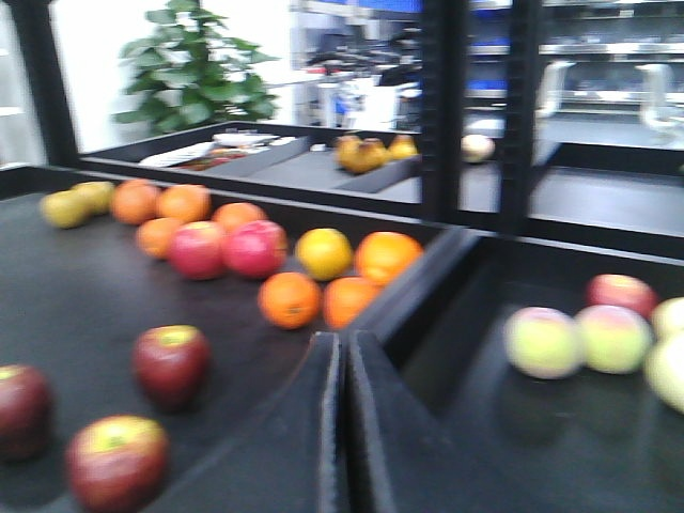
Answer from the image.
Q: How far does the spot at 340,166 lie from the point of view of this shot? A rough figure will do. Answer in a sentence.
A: In this image, the depth of the spot at 340,166 is roughly 158 centimeters.
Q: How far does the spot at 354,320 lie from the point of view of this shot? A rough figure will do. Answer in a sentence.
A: In this image, the depth of the spot at 354,320 is roughly 58 centimeters.
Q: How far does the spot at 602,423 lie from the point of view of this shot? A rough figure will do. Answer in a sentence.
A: In this image, the depth of the spot at 602,423 is roughly 52 centimeters.
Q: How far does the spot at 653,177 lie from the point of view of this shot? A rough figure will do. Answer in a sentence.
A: In this image, the depth of the spot at 653,177 is roughly 136 centimeters.
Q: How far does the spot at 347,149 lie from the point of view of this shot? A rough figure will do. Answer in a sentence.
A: In this image, the depth of the spot at 347,149 is roughly 152 centimeters.
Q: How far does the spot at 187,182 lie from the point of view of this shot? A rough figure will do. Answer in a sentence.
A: In this image, the depth of the spot at 187,182 is roughly 126 centimeters.
